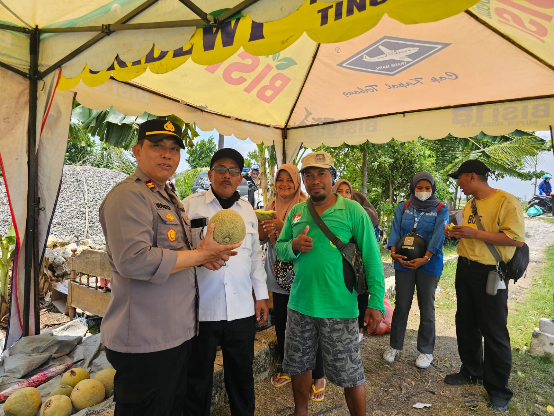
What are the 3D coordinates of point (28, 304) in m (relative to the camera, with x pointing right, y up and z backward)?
(-2.46, -0.95, -3.07)

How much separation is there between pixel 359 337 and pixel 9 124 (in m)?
4.57

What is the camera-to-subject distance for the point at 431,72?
139 inches

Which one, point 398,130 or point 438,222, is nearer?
point 438,222

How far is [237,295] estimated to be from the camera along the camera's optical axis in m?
2.19

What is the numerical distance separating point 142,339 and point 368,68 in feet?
11.5

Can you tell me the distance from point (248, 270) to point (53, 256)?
5.86 m

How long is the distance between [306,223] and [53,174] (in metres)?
2.63

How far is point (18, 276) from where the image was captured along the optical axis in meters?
3.03

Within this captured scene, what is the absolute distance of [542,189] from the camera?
60.1 ft

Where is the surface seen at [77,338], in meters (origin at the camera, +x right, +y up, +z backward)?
(-2.11, -1.37, -3.27)

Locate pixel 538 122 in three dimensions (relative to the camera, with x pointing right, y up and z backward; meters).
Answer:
(3.07, 1.00, -3.64)

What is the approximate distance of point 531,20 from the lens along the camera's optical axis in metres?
2.47

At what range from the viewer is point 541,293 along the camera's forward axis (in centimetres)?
690

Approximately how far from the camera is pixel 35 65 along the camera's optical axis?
2787 millimetres

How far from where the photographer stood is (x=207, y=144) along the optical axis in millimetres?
50719

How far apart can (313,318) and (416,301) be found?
15.7ft

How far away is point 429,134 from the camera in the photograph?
4.39 meters

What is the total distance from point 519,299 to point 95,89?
8679mm

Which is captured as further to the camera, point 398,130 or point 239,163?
point 398,130

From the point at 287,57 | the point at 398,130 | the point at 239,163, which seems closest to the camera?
the point at 239,163

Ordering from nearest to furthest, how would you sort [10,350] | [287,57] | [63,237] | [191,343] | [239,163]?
[191,343], [239,163], [10,350], [287,57], [63,237]

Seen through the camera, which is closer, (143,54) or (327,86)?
(143,54)
